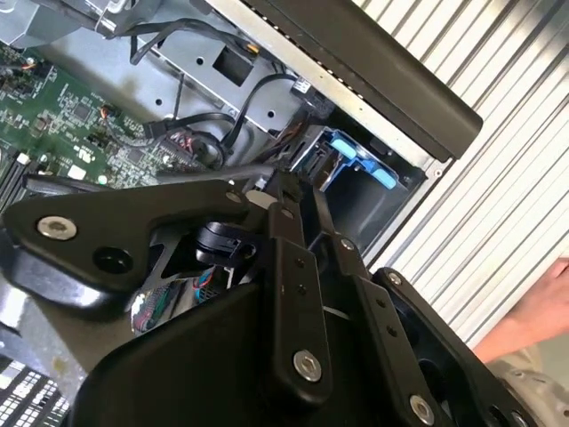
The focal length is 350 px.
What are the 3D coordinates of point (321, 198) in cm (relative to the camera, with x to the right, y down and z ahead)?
(1.6, -0.6, 15.1)

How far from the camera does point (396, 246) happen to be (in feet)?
1.318

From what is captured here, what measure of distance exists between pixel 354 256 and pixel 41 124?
1.064ft

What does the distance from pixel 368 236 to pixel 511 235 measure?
27.2cm

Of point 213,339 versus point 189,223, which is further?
point 189,223

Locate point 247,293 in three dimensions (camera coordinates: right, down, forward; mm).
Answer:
(-9, 19, 84)

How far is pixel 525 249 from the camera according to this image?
16.59 inches

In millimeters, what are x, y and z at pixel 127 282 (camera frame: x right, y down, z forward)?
(-29, 13, 66)

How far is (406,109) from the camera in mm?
195

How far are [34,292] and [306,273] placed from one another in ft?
0.189

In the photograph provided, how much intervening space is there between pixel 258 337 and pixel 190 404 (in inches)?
0.82

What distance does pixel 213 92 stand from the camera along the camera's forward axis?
250mm

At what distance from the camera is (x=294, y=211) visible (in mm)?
125

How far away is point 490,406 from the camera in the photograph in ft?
0.262

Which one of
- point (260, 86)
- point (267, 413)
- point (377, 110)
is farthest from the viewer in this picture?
point (260, 86)

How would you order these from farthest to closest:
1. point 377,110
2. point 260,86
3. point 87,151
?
1. point 87,151
2. point 260,86
3. point 377,110

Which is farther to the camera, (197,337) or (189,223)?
(189,223)

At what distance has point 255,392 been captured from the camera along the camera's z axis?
2.48 inches

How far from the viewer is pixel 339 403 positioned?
6.7 centimetres

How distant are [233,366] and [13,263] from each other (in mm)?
43

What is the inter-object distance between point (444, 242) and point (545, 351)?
1.592ft

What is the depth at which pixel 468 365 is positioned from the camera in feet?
0.295

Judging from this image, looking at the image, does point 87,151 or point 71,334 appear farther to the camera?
point 87,151
